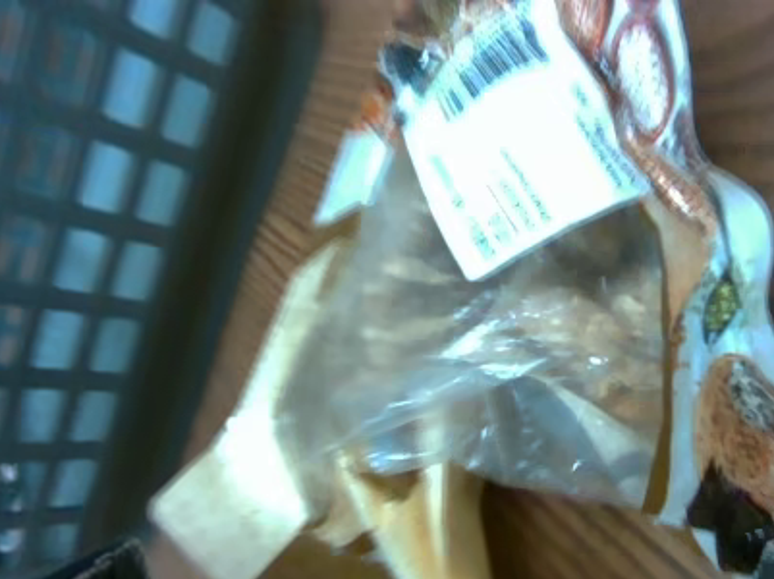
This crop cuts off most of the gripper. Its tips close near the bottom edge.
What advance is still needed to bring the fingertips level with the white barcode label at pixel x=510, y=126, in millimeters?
53 mm
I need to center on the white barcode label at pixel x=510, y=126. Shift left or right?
right
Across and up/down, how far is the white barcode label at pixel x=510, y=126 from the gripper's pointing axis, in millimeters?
12 mm right and 59 mm up
